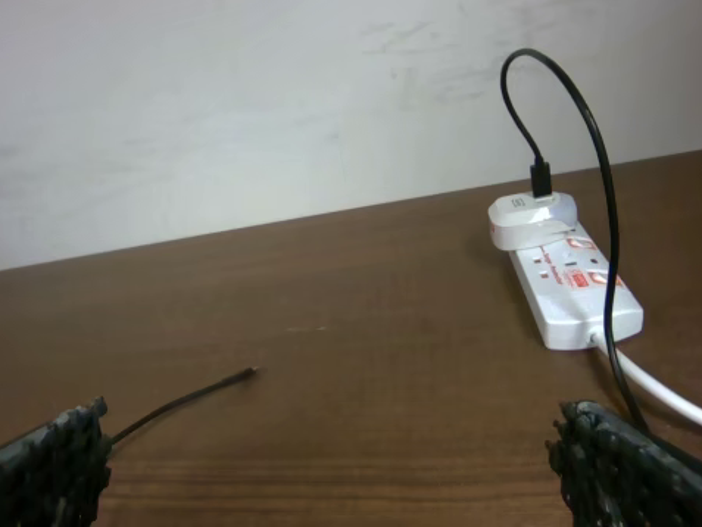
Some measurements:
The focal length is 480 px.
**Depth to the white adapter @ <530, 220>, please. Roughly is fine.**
15 inches

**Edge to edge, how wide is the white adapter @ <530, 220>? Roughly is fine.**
2 inches

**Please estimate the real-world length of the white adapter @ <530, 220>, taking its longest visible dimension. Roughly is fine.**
3 inches

